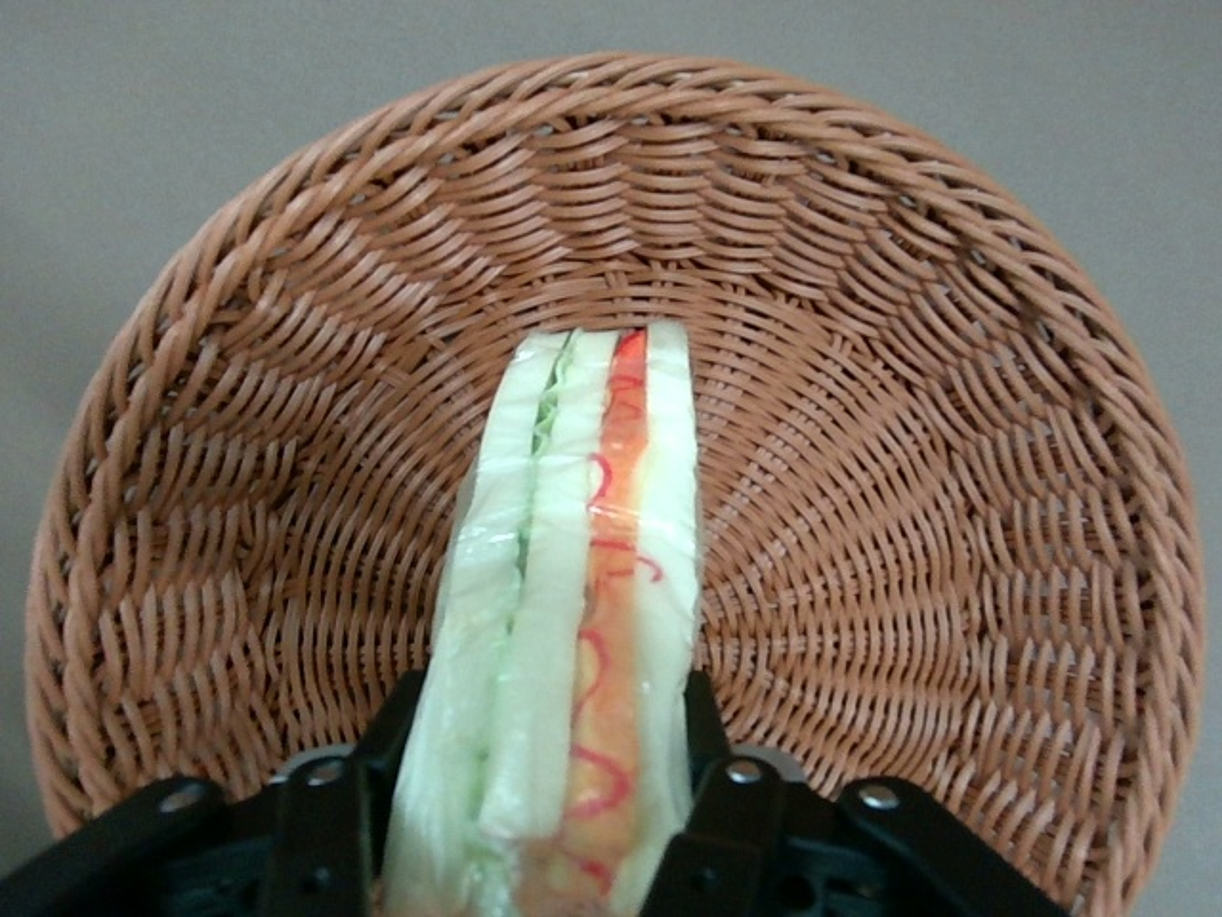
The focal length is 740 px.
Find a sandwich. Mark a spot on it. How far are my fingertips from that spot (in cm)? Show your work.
Where the fingertips would meet: pixel (561, 705), depth ≈ 16.3 cm
Sandwich: pixel (573, 574), depth ≈ 14.1 cm
Forward = object depth - fingertip depth = 14.1 - 16.3 = -2.2 cm
Right of the fingertips ≈ 0.4 cm
Down from the fingertips ≈ -3.2 cm
Straight-line distance = √(forward² + right² + down²) = √((-2.2)² + 0.4² + (-3.2)²) = 3.9 cm
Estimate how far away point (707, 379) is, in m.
0.220
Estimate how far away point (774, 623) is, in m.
0.229
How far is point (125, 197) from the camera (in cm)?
21.9
